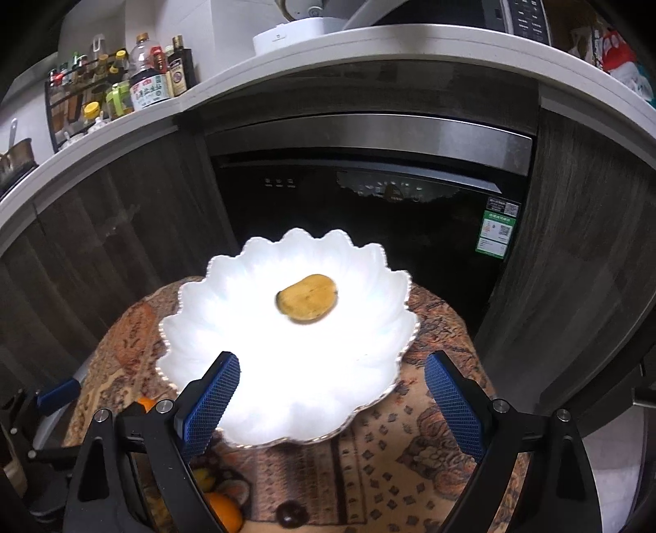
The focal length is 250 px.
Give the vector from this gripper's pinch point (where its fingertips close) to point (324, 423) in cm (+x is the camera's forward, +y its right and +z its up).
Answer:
(5.3, -0.7, -7.7)

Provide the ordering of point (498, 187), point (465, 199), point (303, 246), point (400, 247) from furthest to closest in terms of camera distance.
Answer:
point (400, 247) > point (303, 246) > point (465, 199) > point (498, 187)

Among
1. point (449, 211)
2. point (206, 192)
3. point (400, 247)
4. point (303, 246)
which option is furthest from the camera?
point (206, 192)

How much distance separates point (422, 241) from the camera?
0.360 metres

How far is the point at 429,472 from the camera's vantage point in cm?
16.7

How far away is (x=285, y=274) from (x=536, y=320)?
41.6 centimetres

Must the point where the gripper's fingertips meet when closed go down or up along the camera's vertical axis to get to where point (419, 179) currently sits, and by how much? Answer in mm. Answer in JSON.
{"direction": "up", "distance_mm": 171}

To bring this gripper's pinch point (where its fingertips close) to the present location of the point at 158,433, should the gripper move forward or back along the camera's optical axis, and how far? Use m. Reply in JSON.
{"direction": "back", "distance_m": 0.075}

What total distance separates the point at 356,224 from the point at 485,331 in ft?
0.996

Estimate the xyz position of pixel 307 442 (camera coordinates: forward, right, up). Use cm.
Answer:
(15.2, -1.7, -11.2)

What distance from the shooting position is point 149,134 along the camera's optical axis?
0.357m

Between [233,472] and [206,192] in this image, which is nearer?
[233,472]

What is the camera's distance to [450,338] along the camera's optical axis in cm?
27.2

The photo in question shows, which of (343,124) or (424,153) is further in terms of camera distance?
(343,124)

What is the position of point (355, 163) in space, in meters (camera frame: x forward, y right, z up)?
(0.338, 0.035, 0.171)

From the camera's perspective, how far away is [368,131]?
0.289 meters

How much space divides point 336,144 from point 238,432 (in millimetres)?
366

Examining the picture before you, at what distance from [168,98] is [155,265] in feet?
1.374

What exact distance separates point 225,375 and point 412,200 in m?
0.318

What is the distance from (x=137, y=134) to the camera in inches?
13.13

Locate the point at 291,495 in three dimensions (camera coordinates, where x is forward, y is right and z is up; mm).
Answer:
(167, -36, -192)

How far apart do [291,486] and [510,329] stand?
1.358ft

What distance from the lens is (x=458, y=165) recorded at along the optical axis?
26.2 centimetres

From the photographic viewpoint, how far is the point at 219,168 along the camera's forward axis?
1.572ft

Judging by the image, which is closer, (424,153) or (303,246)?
(424,153)

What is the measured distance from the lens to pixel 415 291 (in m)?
0.338

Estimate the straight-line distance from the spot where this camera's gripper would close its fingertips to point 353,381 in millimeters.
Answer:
128
